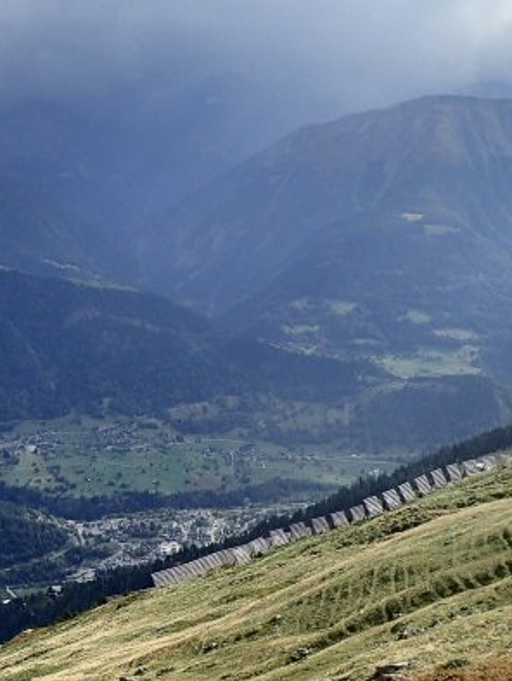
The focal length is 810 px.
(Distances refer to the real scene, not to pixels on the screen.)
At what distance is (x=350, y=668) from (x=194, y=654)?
83.3 ft

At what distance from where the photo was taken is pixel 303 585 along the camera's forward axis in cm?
7605

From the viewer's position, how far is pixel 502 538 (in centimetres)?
6419

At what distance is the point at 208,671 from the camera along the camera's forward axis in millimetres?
57967

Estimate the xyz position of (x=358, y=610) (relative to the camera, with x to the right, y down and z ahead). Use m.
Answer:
(7.42, 20.67, 60.94)

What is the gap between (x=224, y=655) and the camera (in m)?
61.6

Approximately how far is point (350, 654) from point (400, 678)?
14245mm

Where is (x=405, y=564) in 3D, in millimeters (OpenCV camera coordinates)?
(11672, 18462, 65921)

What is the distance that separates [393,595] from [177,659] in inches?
751

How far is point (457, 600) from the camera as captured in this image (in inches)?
2132

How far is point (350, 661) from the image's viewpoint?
1855 inches

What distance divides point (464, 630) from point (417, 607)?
12.6 m

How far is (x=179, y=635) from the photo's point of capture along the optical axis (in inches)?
3089

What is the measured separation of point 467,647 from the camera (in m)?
39.9

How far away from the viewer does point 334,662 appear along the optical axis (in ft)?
160

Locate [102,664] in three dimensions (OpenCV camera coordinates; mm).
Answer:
(-14895, 31853, 76059)

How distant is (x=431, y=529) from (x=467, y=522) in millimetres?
5387
